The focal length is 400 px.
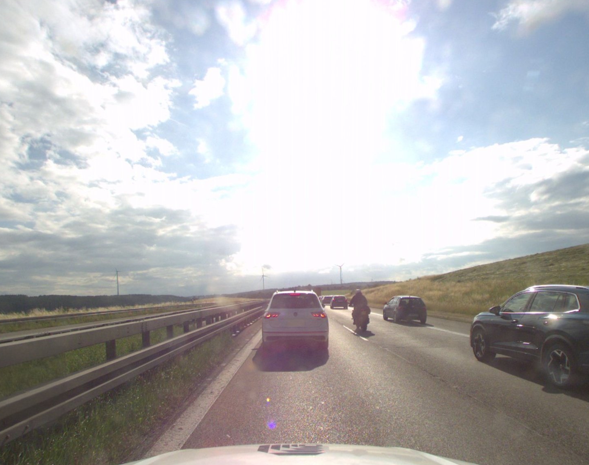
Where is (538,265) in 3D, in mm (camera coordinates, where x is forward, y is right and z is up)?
(66470, 40276, -5593)

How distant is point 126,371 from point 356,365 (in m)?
4.91

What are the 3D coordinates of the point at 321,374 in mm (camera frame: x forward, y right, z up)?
(7131, 503, -2620)

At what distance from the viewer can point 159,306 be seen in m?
47.6

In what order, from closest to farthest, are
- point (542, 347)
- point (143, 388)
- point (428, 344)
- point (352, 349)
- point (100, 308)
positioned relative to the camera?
point (143, 388) → point (542, 347) → point (352, 349) → point (428, 344) → point (100, 308)

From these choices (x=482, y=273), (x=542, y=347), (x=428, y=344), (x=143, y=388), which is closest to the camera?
(x=143, y=388)

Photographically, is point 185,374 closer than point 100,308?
Yes

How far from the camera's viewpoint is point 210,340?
10.2 meters

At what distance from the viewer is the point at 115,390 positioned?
15.6 ft

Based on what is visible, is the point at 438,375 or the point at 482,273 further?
the point at 482,273

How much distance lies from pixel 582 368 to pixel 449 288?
53.7 metres

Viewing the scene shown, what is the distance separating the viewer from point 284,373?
7.35 meters

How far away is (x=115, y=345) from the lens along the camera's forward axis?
5.50m

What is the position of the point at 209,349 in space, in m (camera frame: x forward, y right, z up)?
(8.74, -1.95, -2.64)

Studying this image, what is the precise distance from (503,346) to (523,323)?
80 centimetres

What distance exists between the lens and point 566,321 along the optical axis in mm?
6036

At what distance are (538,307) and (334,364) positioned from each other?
156 inches

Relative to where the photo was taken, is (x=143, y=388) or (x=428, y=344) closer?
(x=143, y=388)

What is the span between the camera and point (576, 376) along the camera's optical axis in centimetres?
575

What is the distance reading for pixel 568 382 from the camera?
5.82m

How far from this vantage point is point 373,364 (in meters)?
8.19

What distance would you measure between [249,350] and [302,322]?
181 centimetres

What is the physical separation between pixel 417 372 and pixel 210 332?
556 cm
